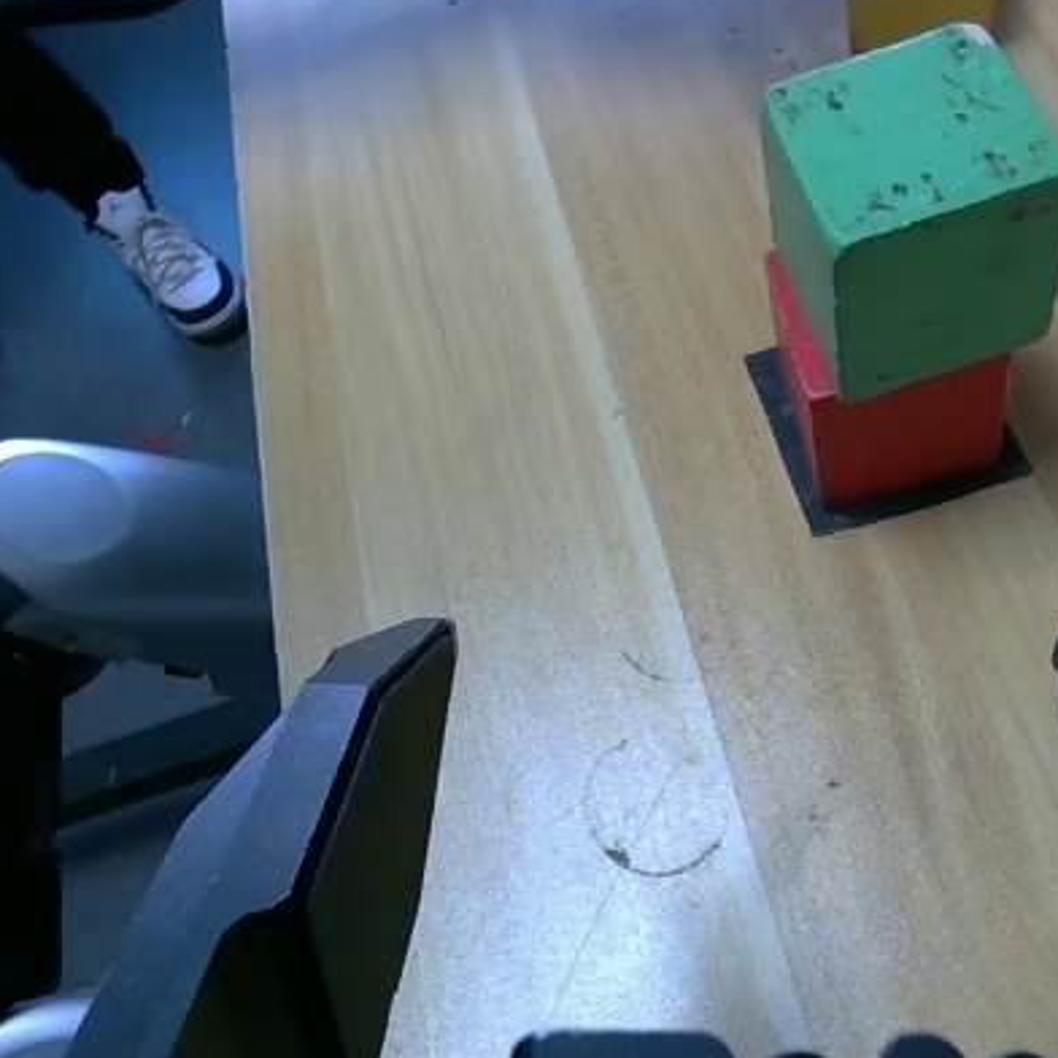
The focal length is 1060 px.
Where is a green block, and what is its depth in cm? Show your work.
Position in the image: (919, 176)
Opposite edges: (875, 53), (976, 361)
Span in the image = sqrt((976 - 875)^2 + (361 - 53)^2) = 324 px
Physical span ≈ 5.5 cm
Distance = focal length * physical span / span in the image = 1060 * 5.5 / 324 = 18.0 cm
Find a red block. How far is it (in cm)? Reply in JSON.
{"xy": [932, 433], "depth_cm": 21.2}
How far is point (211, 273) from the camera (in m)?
1.508
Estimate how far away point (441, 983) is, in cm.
20.0
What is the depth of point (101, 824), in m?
1.150
